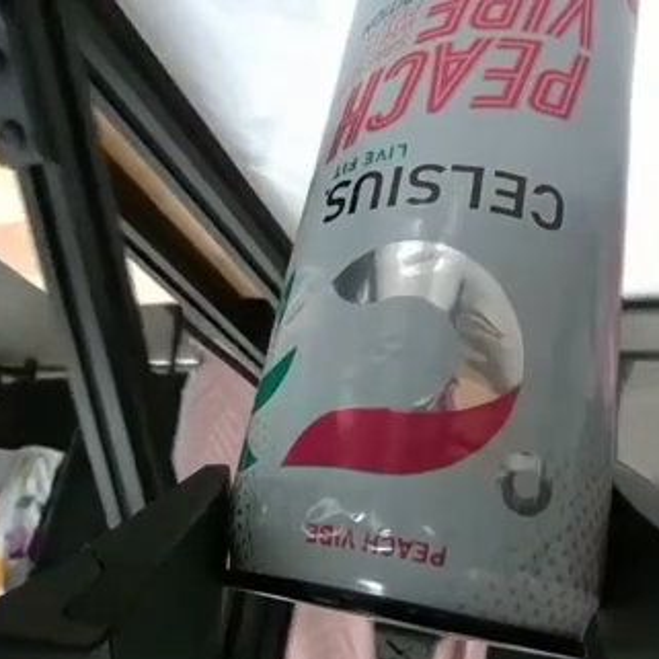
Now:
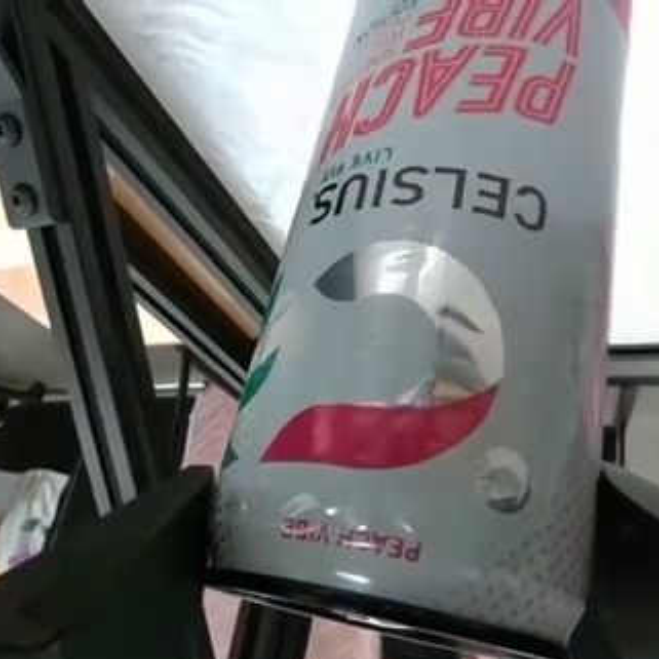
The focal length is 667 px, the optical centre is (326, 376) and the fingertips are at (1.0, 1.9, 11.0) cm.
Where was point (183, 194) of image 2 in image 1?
[173, 141]
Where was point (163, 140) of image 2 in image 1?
[151, 84]
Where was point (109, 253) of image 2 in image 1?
[100, 206]
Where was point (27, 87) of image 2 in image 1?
[12, 20]
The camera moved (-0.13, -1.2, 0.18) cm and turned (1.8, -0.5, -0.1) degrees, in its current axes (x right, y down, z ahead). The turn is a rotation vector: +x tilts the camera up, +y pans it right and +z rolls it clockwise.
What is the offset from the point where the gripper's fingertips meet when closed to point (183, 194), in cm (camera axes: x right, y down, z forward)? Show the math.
Same point in image 1: (173, 141)
Lens distortion: small
Corrected for the turn = (173, 141) rotated by (-1.8, 0.5, 0.1) degrees = (181, 164)
Parallax in y = 164 - 194 = -30 px
Pixels from centre = 164 - 376 = -212 px
Depth = (focal length * move down - pixels from centre * move ahead) / parallax = (667 * (-1.2) - (-212) * 0.18) / (-30) = (-800.4 - (-38.16)) / (-30) = -762.24 / (-30) = 25.4 cm
Right of the camera = (x - centre x) * depth / focal length = (183 - 326) * 25.4 / 667 = -5.4 cm
Down from the camera = (y - centre y) * depth / focal length = (194 - 376) * 25.4 / 667 = -6.9 cm
From the fingertips = (right, down, depth) - fingertips = (-5.4, -6.9, 25.4) - (1.0, 1.9, 11.0) = (-6.4, -8.8, 14.4) cm
If I closed now, would that point be between the fingertips? no
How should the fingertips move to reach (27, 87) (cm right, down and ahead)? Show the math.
Same point in image 1: (12, 20)
Lens distortion: small
Corrected for the turn = (12, 20) rotated by (-1.8, 0.5, 0.1) degrees = (25, 47)
Parallax in y = 47 - 87 = -40 px
Pixels from centre = 47 - 376 = -329 px
Depth = (focal length * move down - pixels from centre * move ahead) / parallax = (667 * (-1.2) - (-329) * 0.18) / (-40) = (-800.4 - (-59.22)) / (-40) = -741.18 / (-40) = 18.5 cm
Right of the camera = (x - centre x) * depth / focal length = (27 - 326) * 18.5 / 667 = -8.3 cm
Down from the camera = (y - centre y) * depth / focal length = (87 - 376) * 18.5 / 667 = -8.0 cm
From the fingertips = (right, down, depth) - fingertips = (-8.3, -8.0, 18.5) - (1.0, 1.9, 11.0) = (-9.3, -9.9, 7.5) cm
If I closed now, would that point be between the fingertips? no
